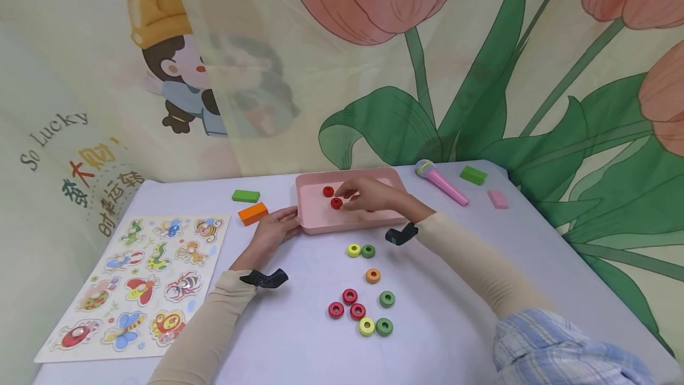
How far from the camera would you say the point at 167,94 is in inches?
19.29

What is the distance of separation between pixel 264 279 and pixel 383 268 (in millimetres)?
237

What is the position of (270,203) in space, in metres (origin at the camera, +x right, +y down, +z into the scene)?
(-0.183, 0.030, 0.632)

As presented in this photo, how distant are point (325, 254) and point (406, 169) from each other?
37.2 centimetres

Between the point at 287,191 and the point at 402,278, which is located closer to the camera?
the point at 402,278

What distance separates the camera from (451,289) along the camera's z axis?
0.49m

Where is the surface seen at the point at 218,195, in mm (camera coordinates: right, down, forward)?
(-321, 7, 645)

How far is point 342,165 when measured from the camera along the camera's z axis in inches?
27.83

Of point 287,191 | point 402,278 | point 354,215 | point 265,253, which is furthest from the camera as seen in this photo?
point 287,191

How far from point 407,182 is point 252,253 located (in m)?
0.45

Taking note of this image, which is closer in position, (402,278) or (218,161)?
(402,278)

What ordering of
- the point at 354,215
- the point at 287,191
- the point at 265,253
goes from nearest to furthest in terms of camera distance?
the point at 265,253
the point at 354,215
the point at 287,191

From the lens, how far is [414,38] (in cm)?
48.1

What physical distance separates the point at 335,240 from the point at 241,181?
33.5 cm

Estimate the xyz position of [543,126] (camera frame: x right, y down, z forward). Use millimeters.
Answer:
(509, -188, 639)

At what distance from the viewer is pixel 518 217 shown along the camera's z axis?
24.52 inches

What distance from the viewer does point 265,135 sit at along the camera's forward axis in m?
0.60

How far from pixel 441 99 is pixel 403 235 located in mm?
383

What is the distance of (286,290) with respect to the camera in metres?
0.48

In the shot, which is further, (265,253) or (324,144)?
(324,144)

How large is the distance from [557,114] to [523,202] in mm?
248

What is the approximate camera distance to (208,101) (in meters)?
0.52

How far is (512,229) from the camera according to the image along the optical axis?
59.5 centimetres
